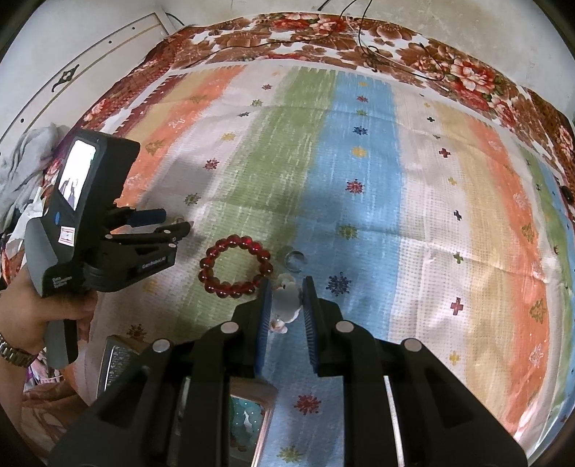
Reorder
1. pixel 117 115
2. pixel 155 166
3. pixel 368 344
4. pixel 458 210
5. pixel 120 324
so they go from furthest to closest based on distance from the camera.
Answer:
pixel 117 115 → pixel 155 166 → pixel 458 210 → pixel 120 324 → pixel 368 344

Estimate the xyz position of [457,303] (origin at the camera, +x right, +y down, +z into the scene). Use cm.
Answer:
(18.5, 7.7, 18.3)

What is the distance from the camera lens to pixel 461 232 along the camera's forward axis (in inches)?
8.52

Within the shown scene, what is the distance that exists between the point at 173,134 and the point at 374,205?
0.337 meters

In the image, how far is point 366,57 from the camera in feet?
1.494

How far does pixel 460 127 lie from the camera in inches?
12.41

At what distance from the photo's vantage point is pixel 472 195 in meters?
0.238

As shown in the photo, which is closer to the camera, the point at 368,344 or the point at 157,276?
the point at 368,344

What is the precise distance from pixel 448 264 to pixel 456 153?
209 millimetres

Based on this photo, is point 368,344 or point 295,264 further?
point 295,264

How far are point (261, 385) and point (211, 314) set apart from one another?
0.083 meters

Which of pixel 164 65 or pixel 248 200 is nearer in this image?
pixel 248 200

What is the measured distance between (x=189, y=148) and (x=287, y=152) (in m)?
0.153

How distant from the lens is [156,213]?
0.764ft

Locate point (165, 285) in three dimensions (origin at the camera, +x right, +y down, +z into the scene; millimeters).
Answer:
(-131, 56, 211)

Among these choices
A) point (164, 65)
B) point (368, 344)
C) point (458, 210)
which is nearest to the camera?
point (368, 344)

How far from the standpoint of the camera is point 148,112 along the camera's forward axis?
0.382 m

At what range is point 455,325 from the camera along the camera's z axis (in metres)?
0.173

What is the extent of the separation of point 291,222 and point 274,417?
0.198 m

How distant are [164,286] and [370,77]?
1.802 feet

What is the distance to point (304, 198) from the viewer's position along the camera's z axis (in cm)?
25.1

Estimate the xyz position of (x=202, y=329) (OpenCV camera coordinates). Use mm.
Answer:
(-82, 93, 191)

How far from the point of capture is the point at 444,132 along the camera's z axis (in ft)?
0.998
